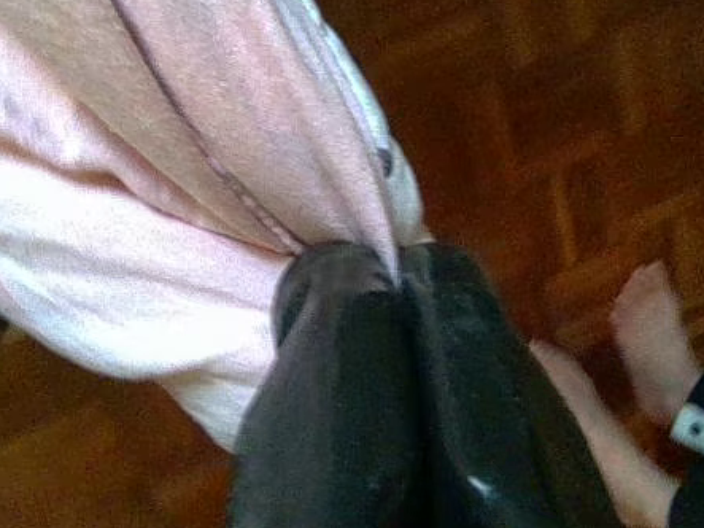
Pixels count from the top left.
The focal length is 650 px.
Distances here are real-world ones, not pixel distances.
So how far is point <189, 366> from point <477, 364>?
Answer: 6.6 cm
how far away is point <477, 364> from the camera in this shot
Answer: 6.5 cm
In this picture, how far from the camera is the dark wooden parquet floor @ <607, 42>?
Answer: 80.0 cm
